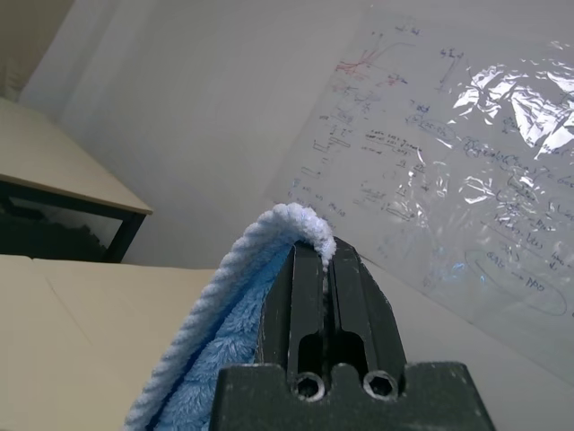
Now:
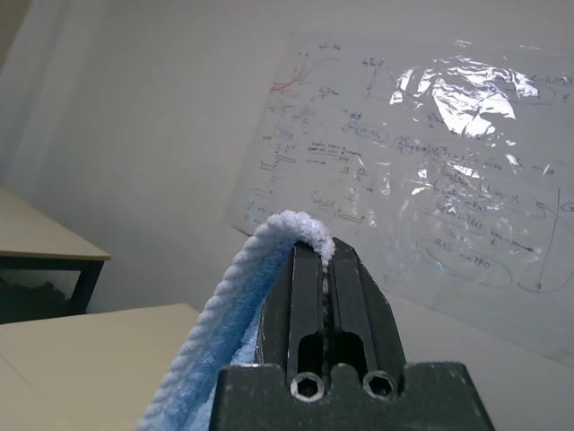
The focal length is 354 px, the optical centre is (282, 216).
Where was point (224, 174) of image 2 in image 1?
[274, 148]
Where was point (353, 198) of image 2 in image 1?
[406, 194]
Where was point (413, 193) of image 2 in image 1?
[471, 199]
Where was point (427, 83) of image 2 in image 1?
[509, 84]
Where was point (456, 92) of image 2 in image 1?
[540, 99]
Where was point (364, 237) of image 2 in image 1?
[410, 236]
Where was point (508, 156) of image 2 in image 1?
out of view
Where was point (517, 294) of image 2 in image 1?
[568, 325]
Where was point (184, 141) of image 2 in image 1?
[237, 108]
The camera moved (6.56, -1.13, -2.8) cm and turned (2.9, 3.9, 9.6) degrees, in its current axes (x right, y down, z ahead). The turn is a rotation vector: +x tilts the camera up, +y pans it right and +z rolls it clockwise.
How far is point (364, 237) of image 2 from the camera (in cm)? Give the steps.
Match in image 1: (410, 236)
Lens distortion: small
Corrected for the turn = (410, 236) rotated by (-2.9, -3.9, -9.6) degrees = (387, 234)
Parallax in x = 387 - 364 = 23 px
Pixels from centre = 387 - 282 = 105 px
Depth = (focal length * move right - pixels from centre * move ahead) / parallax = (354 * 6.56 - 105 * (-2.8)) / 23 = (2322.24 - (-294)) / 23 = 2616.24 / 23 = 113.7 cm
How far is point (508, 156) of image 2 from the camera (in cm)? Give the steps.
Match in image 1: out of view, so can't triangulate
Depth ~ 100.8 cm
